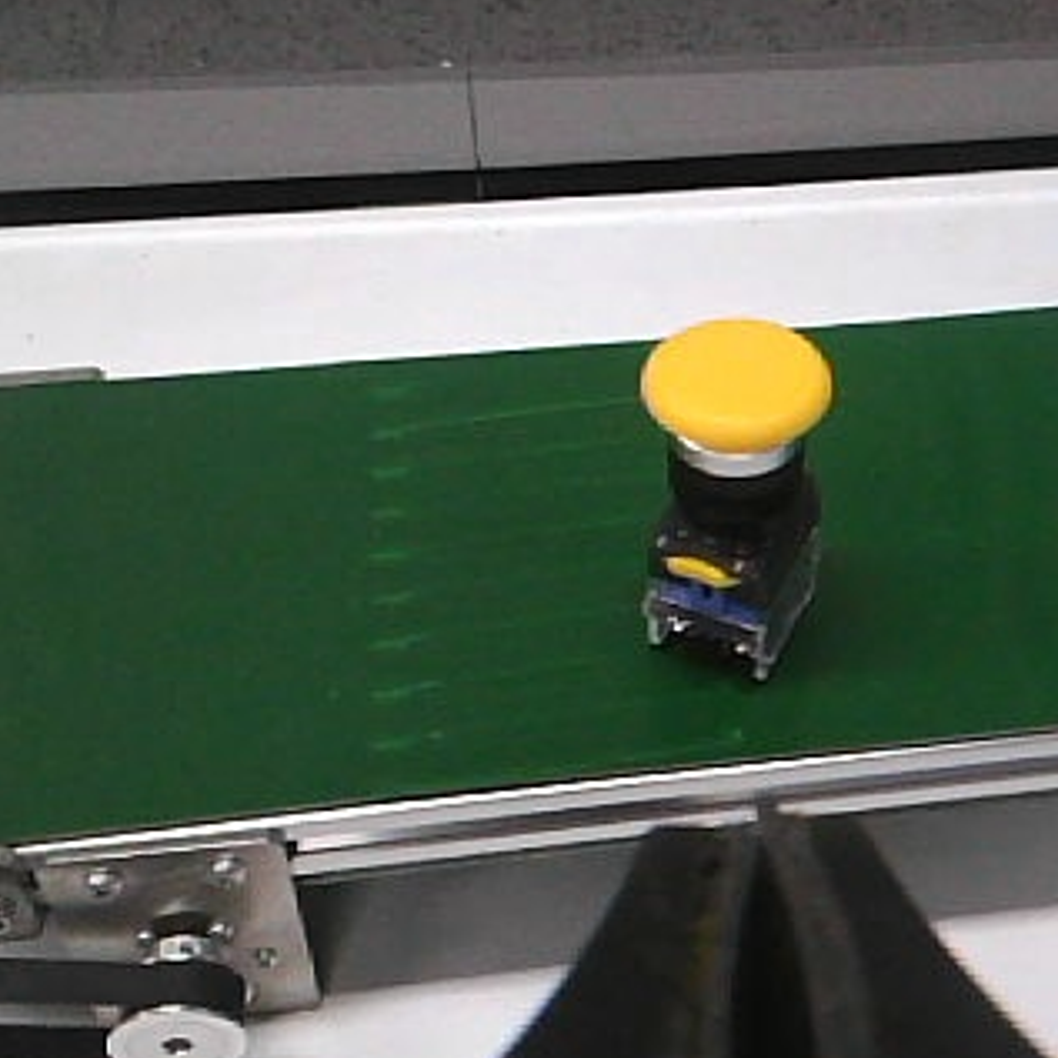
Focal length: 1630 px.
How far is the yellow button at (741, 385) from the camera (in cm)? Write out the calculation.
Actual span ≈ 3.7 cm
Edges: (642, 385), (829, 385)
Span in pixels = 829 - 642 = 187 px
Depth = focal length × actual span / span in pixels = 1630 × 3.7 / 187 = 32.3 cm
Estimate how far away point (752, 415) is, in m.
0.319
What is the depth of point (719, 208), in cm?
62.3
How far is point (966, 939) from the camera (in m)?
0.404
